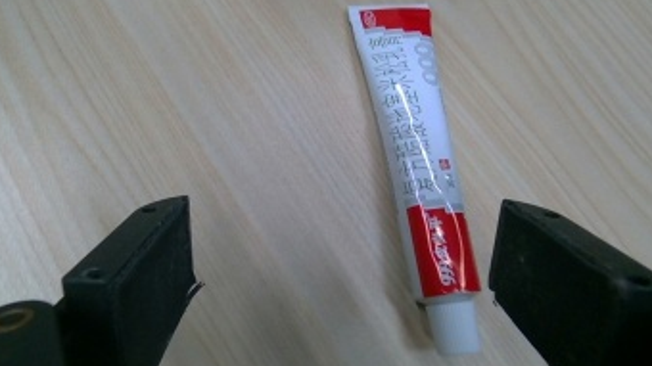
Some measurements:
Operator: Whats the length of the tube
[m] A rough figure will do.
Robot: Roughly 0.13 m.
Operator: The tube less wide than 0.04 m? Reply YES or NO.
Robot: YES.
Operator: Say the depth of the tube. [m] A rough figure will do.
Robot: Maybe 0.17 m.
